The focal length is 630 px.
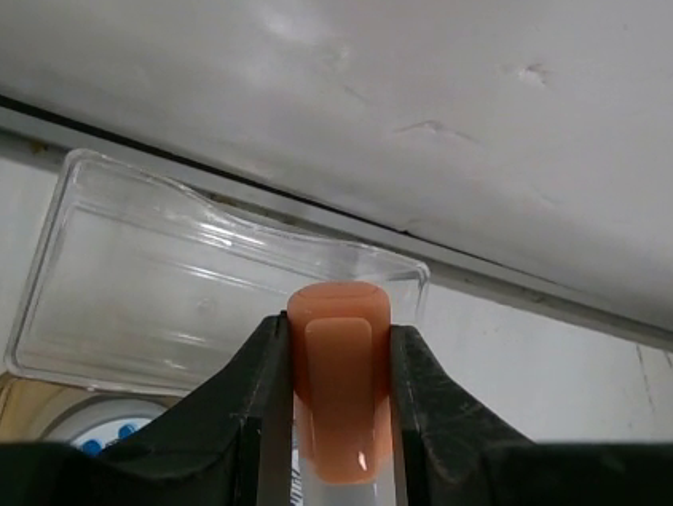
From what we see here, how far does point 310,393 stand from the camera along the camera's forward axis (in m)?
0.10

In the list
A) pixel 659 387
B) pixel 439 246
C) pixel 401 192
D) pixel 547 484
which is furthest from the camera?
pixel 659 387

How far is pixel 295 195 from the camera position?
14.64 inches

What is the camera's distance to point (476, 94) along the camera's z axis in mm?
201

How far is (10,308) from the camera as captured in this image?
0.888 feet

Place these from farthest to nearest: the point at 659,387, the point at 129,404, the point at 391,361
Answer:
the point at 659,387 → the point at 129,404 → the point at 391,361

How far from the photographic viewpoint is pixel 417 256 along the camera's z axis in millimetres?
410

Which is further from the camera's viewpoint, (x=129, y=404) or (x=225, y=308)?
(x=225, y=308)

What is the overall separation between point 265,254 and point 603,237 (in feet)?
0.59

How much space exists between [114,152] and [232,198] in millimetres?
62

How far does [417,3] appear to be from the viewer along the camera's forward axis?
0.522 feet

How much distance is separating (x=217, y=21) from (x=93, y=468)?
17.9cm

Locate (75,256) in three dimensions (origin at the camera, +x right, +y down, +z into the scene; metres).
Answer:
(-0.115, 0.001, 0.281)

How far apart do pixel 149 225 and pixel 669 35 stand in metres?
0.23

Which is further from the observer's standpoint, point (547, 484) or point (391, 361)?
point (391, 361)

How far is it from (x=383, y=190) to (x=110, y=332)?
0.15 metres

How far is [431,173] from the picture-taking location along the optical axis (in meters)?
0.29

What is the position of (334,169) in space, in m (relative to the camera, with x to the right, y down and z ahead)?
(-0.001, -0.042, 0.316)

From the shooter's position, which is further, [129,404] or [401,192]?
[401,192]

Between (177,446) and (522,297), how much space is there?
382 millimetres

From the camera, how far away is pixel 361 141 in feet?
0.88

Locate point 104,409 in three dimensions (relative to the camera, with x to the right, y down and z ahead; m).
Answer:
(-0.082, 0.055, 0.224)

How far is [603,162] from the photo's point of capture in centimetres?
23.0
